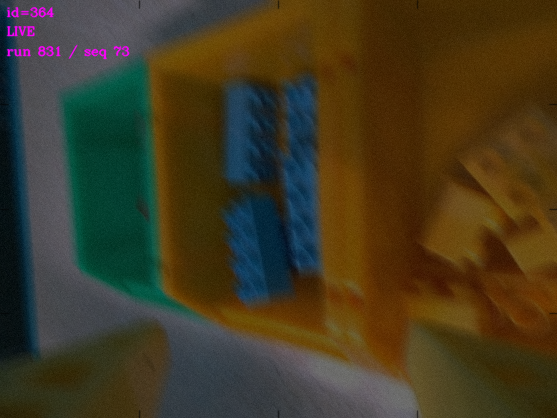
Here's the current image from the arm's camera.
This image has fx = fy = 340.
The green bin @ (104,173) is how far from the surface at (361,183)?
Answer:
Looks like 24.1cm.
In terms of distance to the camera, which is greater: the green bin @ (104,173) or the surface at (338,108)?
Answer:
The green bin @ (104,173) lies farther out.
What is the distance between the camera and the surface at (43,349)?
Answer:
Looks like 57.3cm.
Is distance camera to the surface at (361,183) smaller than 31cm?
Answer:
Yes.
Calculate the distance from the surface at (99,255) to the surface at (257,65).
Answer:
~20.6cm
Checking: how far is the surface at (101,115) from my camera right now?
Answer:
Somewhere near 27.9cm.
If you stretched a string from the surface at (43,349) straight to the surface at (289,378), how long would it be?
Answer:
I get 52.8cm.
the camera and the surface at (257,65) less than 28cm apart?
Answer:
Yes.
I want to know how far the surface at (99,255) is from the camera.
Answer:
Somewhere near 28.5cm.
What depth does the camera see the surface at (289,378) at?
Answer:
I'd say 25.6cm.
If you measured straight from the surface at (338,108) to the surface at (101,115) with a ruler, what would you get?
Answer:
~23.0cm
